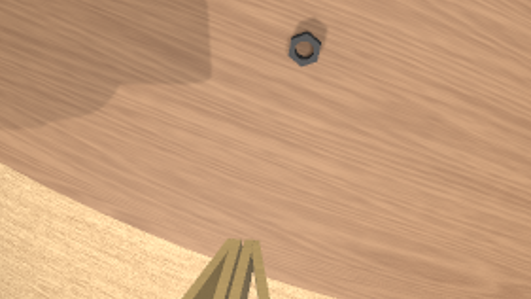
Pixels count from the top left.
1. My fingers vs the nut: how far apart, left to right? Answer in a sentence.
Lining my fingers up with the nut takes a sideways move of 0.004 metres right.
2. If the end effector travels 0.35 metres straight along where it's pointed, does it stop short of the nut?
No.
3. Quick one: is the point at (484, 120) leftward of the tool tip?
No.
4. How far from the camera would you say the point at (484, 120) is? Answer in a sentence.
From where the picture was taken, the point at (484, 120) is about 0.416 metres away.
